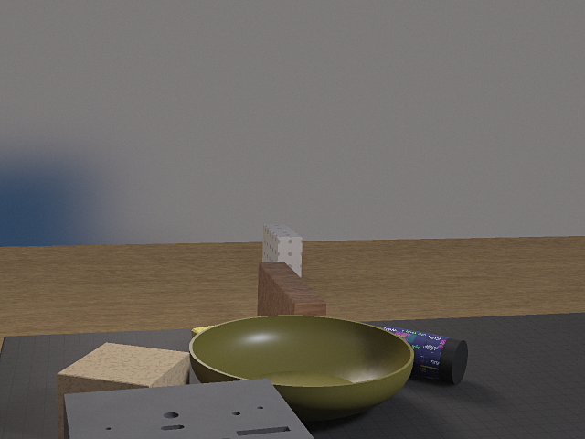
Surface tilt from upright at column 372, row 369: 56°
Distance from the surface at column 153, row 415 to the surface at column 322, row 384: 279 mm
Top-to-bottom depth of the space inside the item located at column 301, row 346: 50 mm
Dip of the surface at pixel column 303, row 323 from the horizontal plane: 83°
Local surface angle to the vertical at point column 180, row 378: 0°
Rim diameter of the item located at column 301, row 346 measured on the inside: 218 mm
